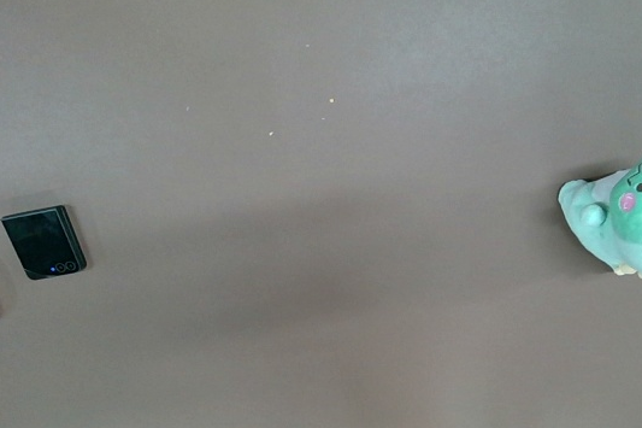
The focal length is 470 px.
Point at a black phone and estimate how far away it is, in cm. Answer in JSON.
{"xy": [42, 233], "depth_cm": 56.5}
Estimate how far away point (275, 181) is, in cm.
56.0
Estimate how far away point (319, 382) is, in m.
0.648
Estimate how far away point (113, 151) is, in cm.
54.9
